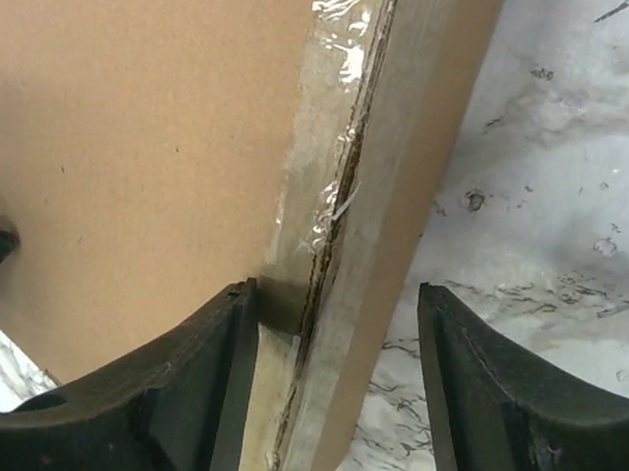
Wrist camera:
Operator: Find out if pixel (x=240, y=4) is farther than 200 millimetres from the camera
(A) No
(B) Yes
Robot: (A) No
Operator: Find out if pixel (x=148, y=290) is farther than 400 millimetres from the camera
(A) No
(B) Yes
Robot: (A) No
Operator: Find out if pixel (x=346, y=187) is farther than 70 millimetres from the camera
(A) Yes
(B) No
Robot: (A) Yes
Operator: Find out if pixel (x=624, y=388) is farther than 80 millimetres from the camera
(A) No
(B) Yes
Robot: (B) Yes
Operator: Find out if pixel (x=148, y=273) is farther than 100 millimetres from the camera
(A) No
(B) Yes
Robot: (B) Yes
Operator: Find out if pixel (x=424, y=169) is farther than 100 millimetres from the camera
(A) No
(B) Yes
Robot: (B) Yes
